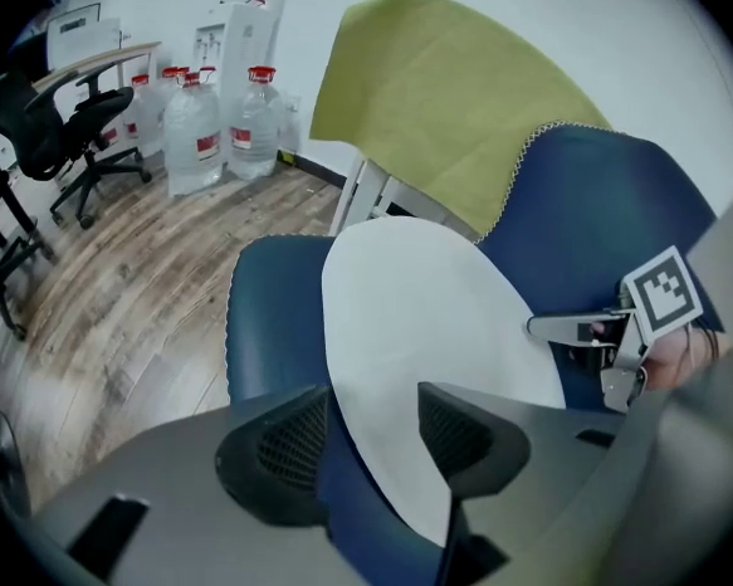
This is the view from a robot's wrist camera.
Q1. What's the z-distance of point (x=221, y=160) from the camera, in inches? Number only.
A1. 29.6

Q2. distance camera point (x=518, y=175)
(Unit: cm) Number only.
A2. 21.8

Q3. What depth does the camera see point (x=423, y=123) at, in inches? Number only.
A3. 9.4

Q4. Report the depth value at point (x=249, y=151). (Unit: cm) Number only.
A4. 75.4

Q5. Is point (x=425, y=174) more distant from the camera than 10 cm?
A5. Yes

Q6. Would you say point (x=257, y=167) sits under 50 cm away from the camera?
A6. No

